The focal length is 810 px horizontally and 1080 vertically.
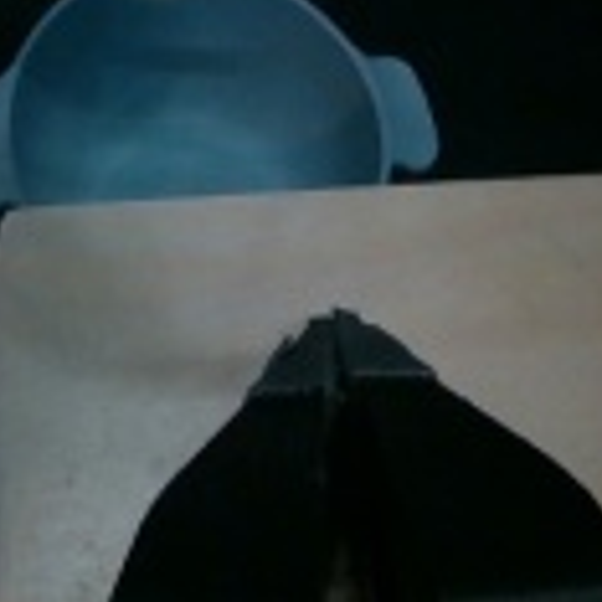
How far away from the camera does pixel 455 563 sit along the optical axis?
0.079 meters

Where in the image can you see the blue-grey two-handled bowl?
[182, 95]

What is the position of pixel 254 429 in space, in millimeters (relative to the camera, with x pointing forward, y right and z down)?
(102, -6, 12)

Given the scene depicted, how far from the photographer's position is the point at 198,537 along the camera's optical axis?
3.25 inches

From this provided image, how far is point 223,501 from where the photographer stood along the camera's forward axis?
8.8 centimetres

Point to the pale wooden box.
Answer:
(172,424)

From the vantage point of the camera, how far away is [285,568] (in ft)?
0.257

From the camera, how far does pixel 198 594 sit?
7.5 cm

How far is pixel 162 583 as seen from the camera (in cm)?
7.6

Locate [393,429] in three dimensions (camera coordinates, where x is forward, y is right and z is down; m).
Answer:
(0.102, 0.012, 0.012)

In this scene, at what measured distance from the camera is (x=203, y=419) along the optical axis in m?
0.148

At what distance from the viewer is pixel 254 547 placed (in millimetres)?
81
